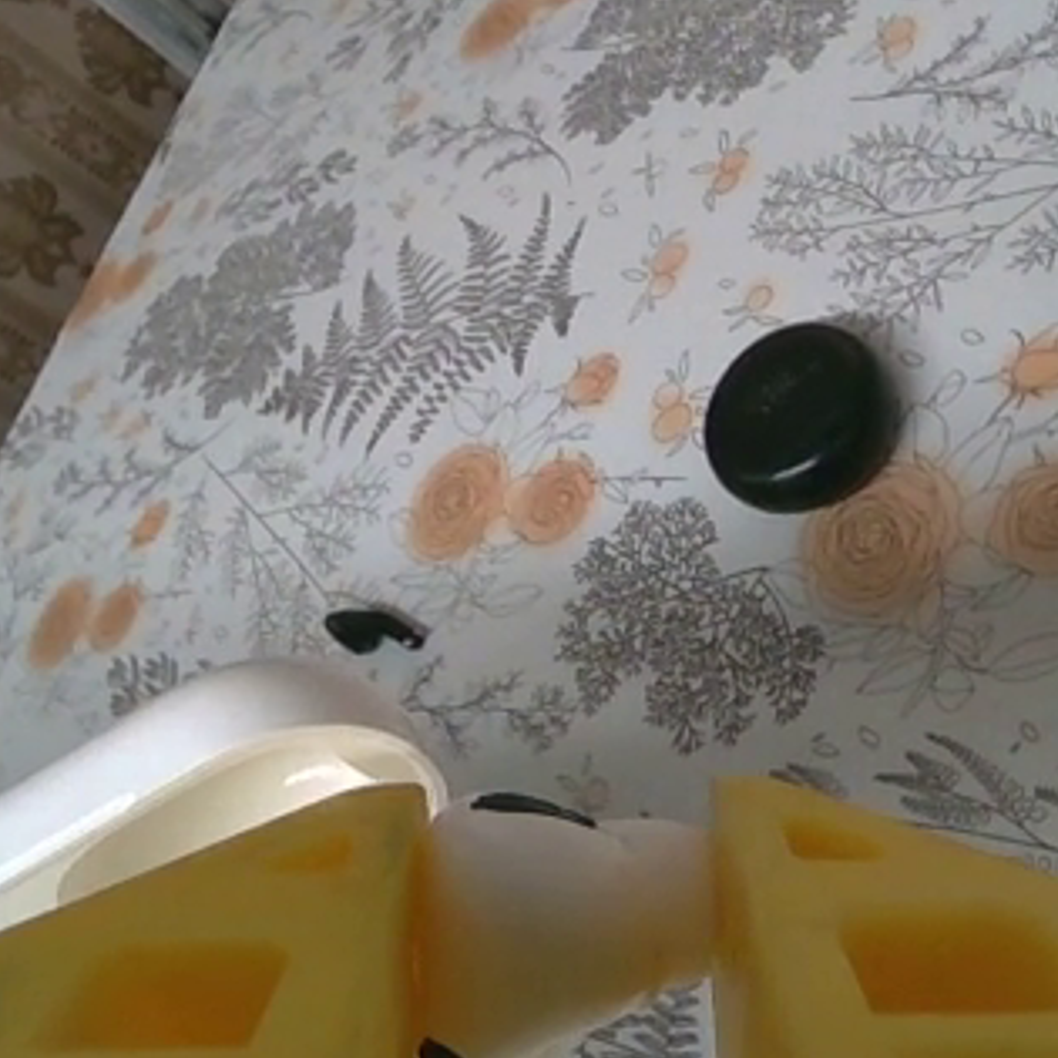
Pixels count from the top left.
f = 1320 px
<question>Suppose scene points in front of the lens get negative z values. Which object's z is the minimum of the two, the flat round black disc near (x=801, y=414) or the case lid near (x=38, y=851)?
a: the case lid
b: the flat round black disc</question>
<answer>b</answer>
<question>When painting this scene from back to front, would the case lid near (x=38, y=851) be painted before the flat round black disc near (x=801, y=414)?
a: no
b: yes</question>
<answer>a</answer>
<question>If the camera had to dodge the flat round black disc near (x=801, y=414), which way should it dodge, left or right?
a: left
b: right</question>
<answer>a</answer>
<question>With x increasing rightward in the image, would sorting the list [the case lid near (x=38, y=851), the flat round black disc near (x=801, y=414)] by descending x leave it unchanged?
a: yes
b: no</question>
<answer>b</answer>
